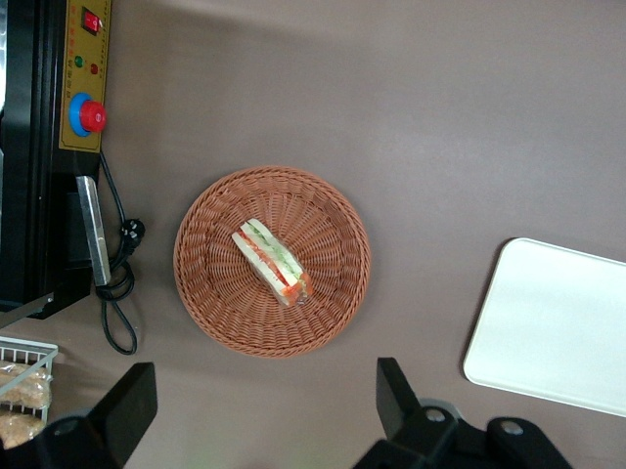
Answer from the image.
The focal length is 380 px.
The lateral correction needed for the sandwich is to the left.
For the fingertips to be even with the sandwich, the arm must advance 36.5 centimetres.
